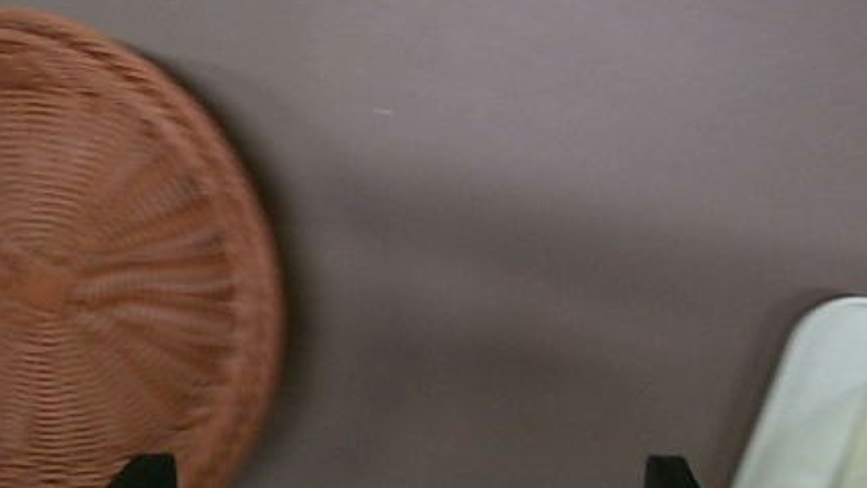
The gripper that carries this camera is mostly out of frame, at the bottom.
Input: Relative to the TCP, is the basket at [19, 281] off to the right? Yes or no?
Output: No
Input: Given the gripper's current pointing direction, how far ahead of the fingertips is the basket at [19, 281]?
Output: 28.7 cm
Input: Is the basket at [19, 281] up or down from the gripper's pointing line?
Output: Down
